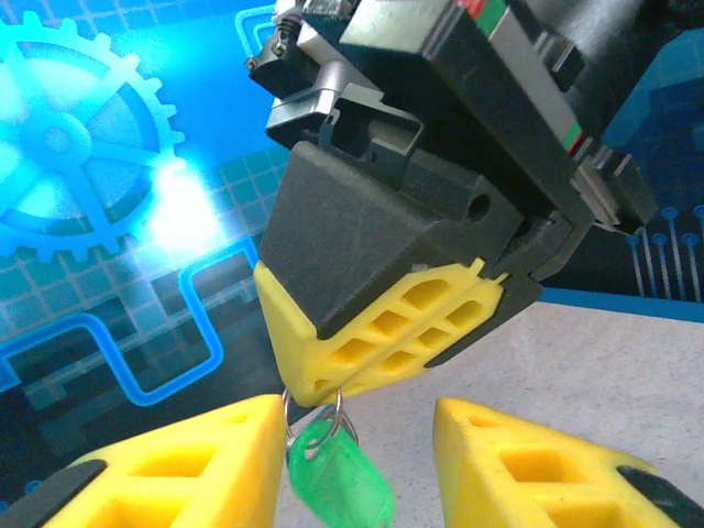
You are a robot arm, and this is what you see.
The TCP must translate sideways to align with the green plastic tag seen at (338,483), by 0.5 cm left.
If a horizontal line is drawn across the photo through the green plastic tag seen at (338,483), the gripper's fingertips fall above it.
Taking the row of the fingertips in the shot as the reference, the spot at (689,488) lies below it.
